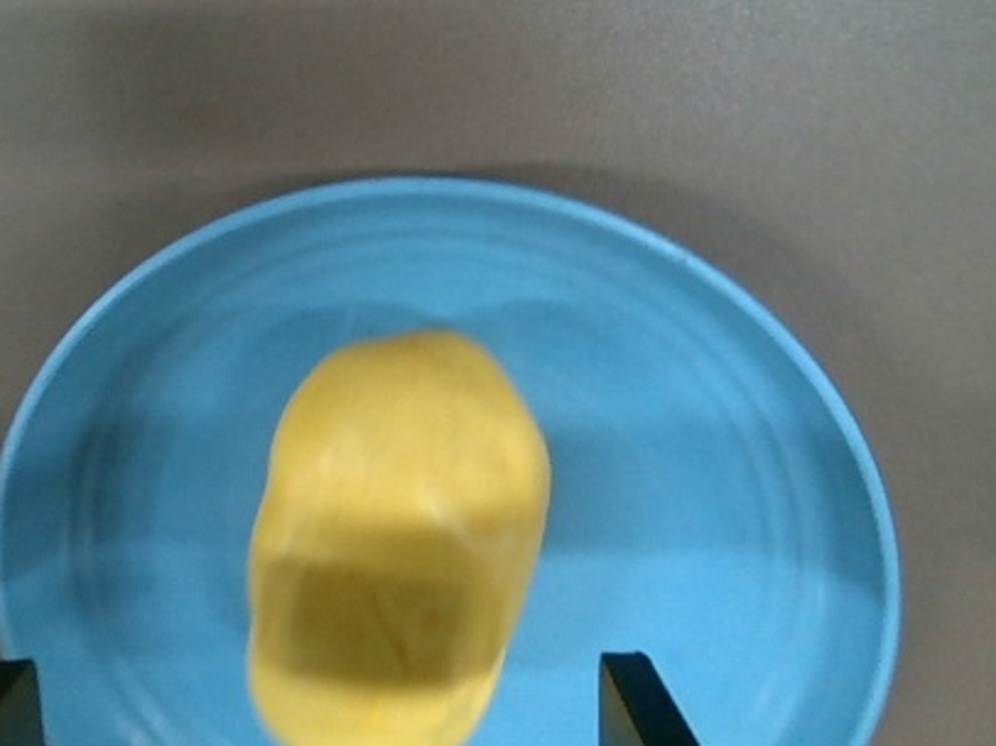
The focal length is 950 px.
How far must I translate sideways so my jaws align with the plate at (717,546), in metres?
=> right: 0.086 m
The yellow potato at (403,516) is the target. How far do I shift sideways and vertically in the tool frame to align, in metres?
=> right: 0.014 m, then up: 0.026 m
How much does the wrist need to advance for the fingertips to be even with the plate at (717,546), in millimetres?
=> 47 mm
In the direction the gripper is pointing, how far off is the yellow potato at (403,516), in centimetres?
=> 0.7 cm
